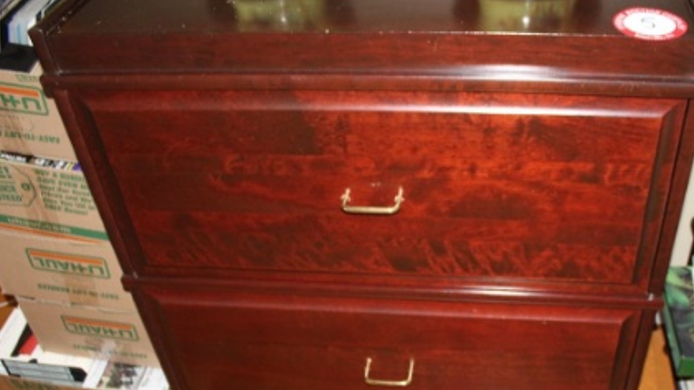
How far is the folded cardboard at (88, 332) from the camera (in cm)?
135.9
